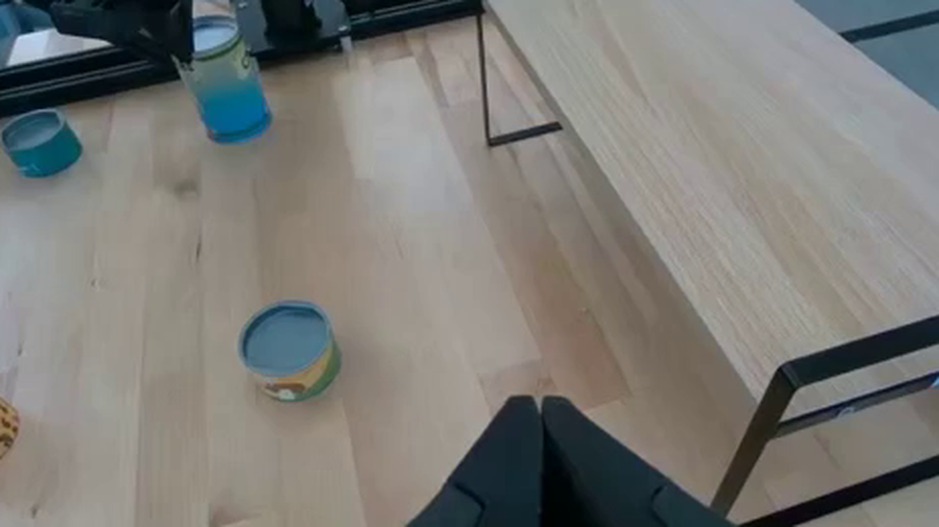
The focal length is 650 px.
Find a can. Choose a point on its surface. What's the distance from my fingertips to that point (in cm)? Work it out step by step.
Where the fingertips would meet: pixel (532, 423), depth ≈ 10.9 cm
Can: pixel (222, 80), depth ≈ 60.1 cm
Forward = object depth - fingertip depth = 60.1 - 10.9 = 49.2 cm
Right of the fingertips ≈ -23.9 cm
Down from the fingertips ≈ -23.4 cm
Distance = √(forward² + right² + down²) = √(49.2² + (-23.9)² + (-23.4)²) = 59.5 cm
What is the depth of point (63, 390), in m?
0.48
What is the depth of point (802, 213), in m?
0.33
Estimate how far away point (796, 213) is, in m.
0.33
